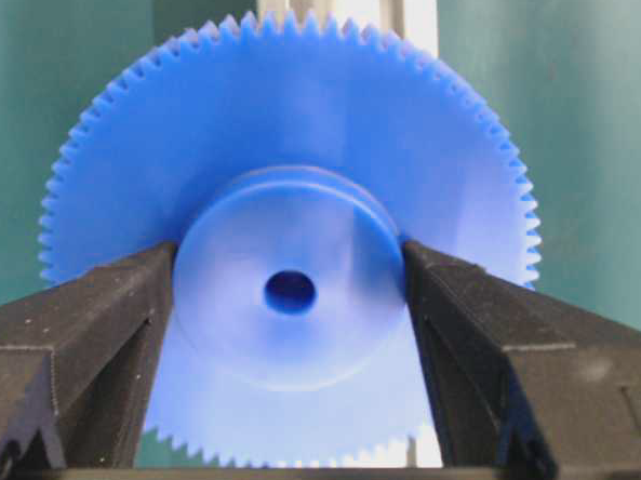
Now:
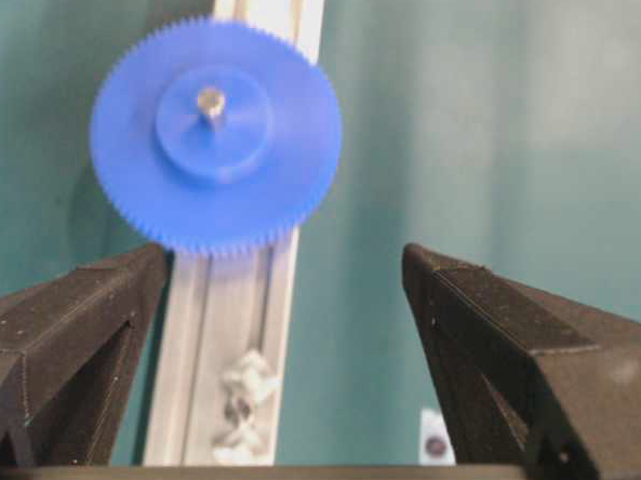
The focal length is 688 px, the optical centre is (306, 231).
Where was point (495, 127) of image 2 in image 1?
out of view
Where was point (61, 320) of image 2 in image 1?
on the gripper
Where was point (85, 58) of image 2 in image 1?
[66, 69]
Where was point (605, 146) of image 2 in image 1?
out of view
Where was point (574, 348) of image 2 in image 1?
on the gripper
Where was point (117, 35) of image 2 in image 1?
[105, 16]
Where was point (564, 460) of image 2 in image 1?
on the gripper
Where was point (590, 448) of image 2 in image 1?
on the gripper
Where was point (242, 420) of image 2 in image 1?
out of view
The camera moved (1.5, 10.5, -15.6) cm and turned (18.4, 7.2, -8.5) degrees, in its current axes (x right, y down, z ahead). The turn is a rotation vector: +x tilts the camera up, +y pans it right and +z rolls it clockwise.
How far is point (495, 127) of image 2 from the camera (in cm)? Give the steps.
Same point in image 1: out of view, so can't triangulate
Depth ≈ 38.5 cm
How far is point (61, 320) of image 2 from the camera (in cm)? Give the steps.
Same point in image 1: it moves with the camera, so can't triangulate
Depth ≈ 11.2 cm
